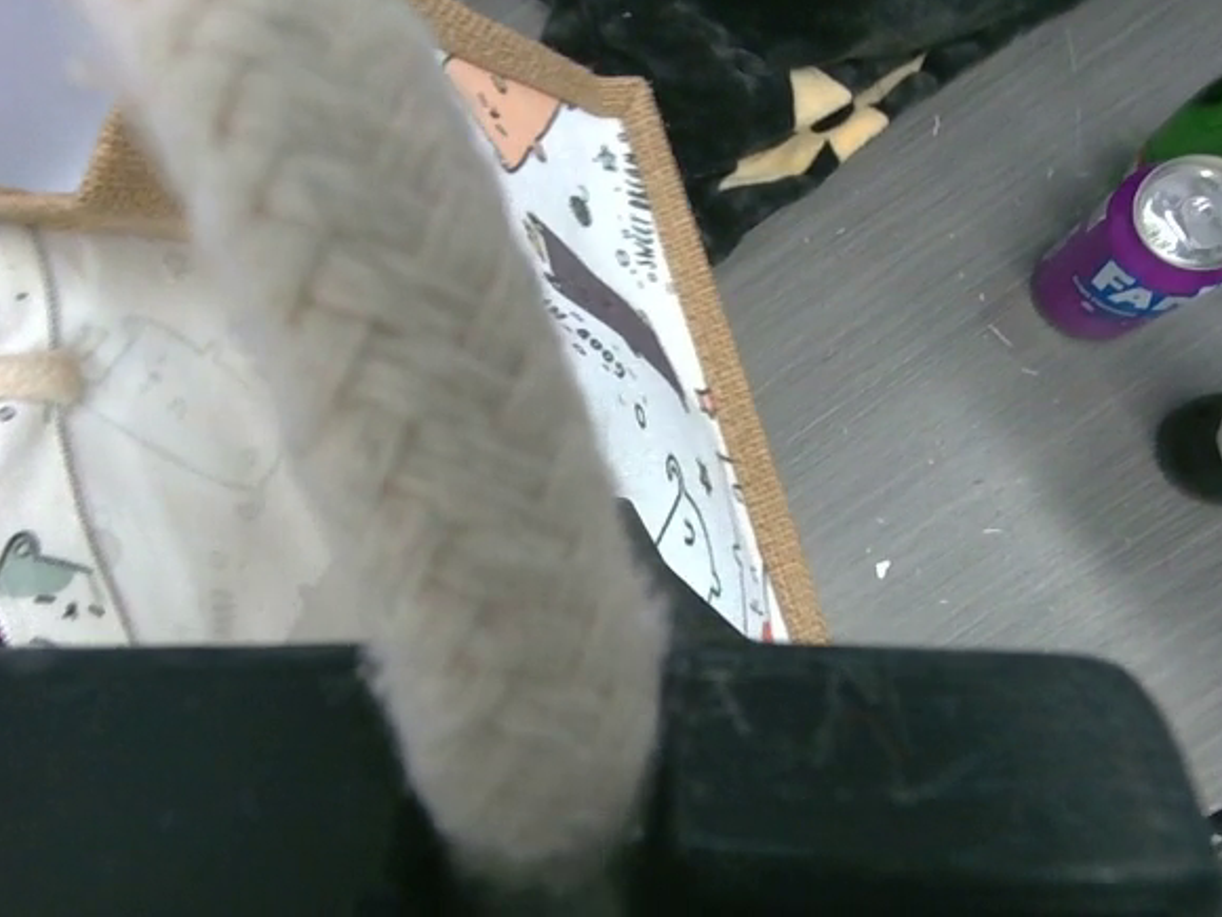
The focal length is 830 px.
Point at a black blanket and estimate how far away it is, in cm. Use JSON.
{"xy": [784, 26], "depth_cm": 44.7}
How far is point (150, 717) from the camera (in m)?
0.033
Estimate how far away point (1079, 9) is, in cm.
50.0
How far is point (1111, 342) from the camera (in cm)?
46.9
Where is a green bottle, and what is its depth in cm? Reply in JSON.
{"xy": [1220, 121], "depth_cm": 39.2}
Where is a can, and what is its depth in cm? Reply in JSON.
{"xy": [1172, 232], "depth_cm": 36.6}
